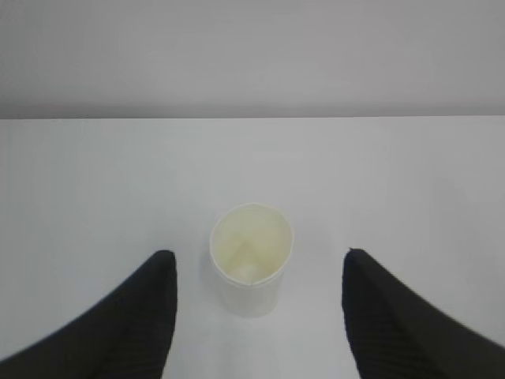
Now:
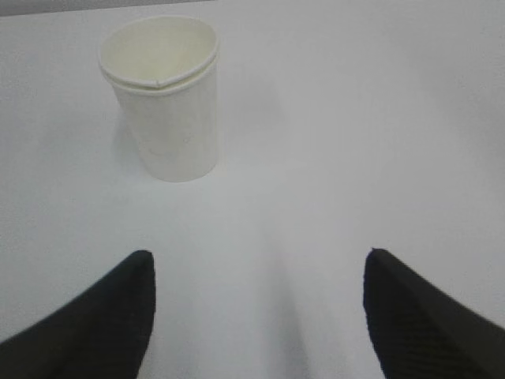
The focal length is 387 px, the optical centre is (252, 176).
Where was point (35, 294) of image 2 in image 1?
out of view
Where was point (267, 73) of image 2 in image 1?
[320, 211]
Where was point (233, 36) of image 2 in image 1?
[295, 165]
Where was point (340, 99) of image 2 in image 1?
[378, 249]
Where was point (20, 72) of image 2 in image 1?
[128, 186]
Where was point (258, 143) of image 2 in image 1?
[309, 287]
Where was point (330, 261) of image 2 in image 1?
out of view
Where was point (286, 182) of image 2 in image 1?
[328, 332]
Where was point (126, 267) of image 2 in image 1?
on the gripper
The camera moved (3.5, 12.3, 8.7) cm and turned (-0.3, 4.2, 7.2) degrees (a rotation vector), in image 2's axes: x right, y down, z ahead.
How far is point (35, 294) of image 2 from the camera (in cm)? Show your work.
Match in image 1: out of view, so can't triangulate
Depth by eye ≈ 20.9 cm
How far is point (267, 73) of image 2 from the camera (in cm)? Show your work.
Match in image 1: (320, 211)
Lens distortion: small
With the camera's turn undone = (320, 211) rotated by (0.3, -4.2, -7.2) degrees = (295, 202)
Disparity in y = 202 − 73 = 129 px
Pixels from centre = 202 − 176 = 26 px
Depth = (focal length × move down − pixels from centre × move ahead) / disparity = (387 × 12.3 − 26 × 8.7) / 129 = (4760.1 − 226.2) / 129 = 4533.9 / 129 = 35.1 cm
